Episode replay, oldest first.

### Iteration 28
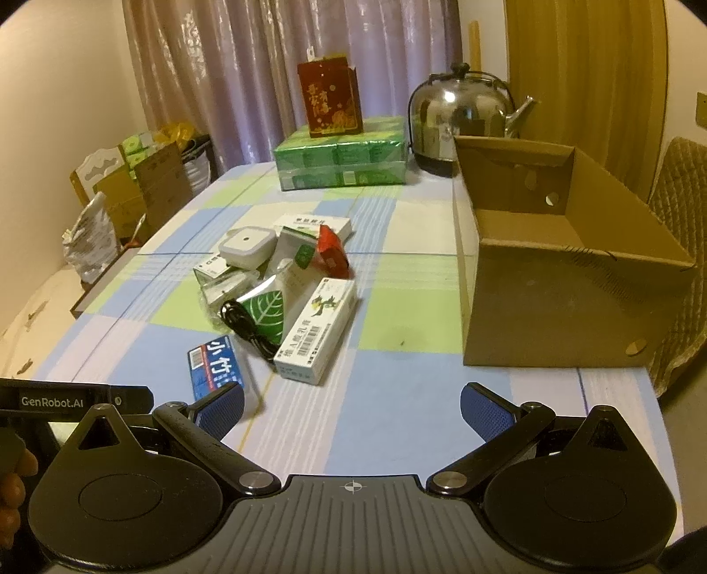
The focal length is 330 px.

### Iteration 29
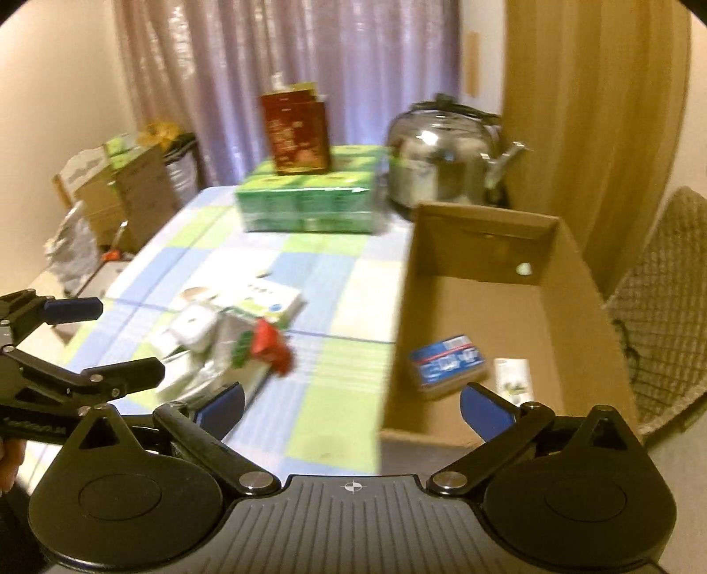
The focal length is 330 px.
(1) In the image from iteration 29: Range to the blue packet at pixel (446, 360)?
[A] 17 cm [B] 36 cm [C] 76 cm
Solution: [B]
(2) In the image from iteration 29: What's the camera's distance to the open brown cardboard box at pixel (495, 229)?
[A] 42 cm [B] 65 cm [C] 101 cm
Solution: [A]
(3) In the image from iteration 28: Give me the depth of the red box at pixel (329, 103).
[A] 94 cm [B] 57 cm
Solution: [B]
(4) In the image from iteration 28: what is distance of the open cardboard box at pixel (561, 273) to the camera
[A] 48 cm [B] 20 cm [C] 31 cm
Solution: [B]
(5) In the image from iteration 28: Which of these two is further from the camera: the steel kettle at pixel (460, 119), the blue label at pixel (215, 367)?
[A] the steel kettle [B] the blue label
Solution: [A]
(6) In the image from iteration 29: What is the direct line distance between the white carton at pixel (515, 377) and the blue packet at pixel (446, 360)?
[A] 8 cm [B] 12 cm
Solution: [A]
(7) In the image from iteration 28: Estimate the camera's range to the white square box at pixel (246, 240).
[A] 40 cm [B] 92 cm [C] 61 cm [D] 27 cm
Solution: [A]
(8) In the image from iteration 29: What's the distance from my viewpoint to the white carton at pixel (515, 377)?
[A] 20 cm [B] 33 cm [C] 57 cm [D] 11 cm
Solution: [B]
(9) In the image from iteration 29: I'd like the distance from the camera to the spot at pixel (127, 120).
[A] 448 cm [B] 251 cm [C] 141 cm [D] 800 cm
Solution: [C]
